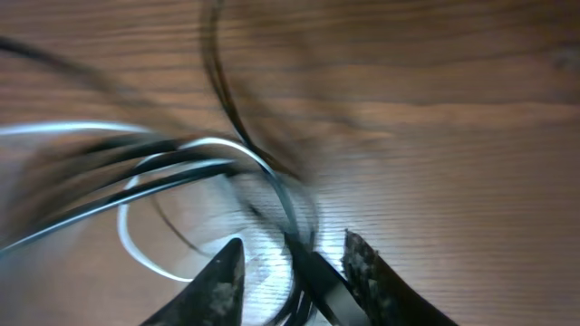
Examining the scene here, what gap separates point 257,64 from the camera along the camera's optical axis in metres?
0.21

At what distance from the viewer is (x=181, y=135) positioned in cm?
22.6

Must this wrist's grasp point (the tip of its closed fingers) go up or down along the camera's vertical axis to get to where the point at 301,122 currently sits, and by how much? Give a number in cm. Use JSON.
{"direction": "up", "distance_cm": 6.3}

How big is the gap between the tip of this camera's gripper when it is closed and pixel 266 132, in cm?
13.6

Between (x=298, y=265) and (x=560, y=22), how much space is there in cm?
23.7

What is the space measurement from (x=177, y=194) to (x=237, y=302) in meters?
0.17

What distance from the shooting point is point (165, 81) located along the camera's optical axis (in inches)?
8.68

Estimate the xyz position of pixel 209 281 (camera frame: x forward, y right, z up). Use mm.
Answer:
(70, -18, -28)

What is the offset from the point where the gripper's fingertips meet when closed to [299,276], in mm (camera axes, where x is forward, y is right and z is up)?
(135, 10, -55)

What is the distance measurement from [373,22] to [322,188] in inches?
4.72

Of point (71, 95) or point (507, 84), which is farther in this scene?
point (71, 95)

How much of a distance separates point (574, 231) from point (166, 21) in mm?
323

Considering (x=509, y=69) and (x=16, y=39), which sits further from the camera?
(x=16, y=39)

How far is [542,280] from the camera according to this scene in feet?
0.69

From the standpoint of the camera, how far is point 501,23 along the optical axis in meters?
0.18

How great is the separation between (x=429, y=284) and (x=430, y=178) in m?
0.08

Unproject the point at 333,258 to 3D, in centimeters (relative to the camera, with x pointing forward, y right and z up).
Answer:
(22.6, 3.5, -7.4)

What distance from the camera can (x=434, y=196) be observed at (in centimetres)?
20.9

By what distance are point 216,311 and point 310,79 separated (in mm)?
173

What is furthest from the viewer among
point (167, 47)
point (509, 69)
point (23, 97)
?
point (23, 97)

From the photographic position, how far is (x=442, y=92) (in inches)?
7.74

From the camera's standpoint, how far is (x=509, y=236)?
0.679 ft

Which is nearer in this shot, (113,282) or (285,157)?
(285,157)

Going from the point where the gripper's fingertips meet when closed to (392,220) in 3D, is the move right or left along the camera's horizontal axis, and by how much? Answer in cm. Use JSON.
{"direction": "right", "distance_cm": 7.8}

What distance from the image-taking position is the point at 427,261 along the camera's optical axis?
218 millimetres

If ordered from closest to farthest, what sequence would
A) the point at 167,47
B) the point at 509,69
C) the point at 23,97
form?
the point at 509,69
the point at 167,47
the point at 23,97

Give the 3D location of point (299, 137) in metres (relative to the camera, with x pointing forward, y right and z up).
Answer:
(0.215, 0.009, 0.018)
